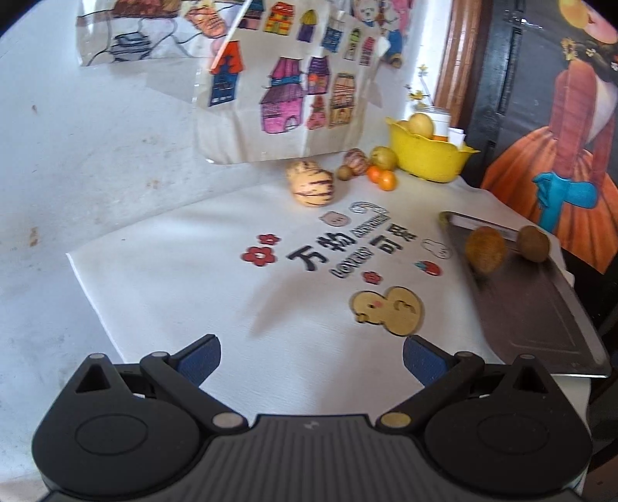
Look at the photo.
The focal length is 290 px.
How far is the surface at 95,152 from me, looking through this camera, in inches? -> 7.8 inches
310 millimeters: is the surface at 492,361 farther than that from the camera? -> no
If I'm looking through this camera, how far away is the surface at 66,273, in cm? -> 22.0 centimeters
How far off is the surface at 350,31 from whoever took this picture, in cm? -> 34.9 centimeters
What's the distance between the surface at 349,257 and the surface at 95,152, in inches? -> 10.8 inches
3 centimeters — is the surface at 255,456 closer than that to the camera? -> no
